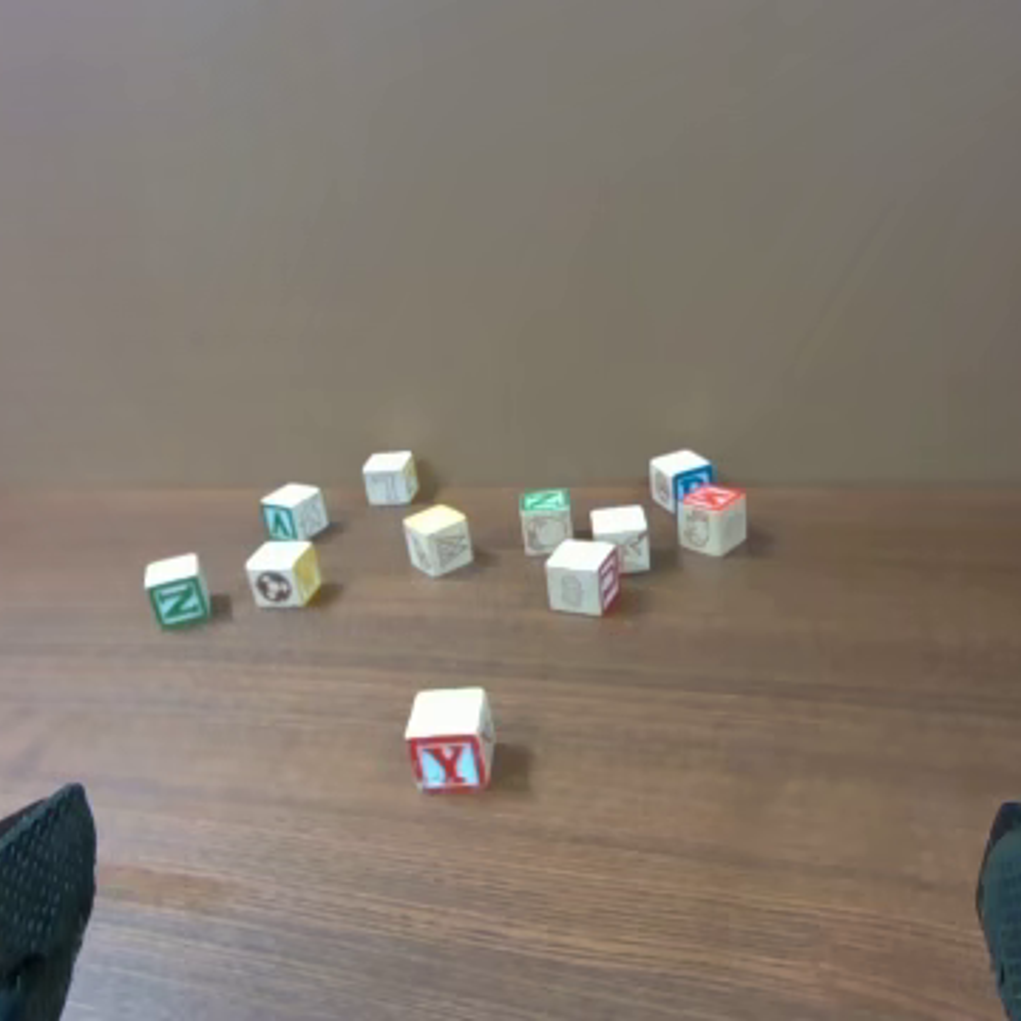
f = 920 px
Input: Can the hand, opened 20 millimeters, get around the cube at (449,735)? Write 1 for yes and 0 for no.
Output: 0
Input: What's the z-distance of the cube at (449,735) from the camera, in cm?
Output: 37.5
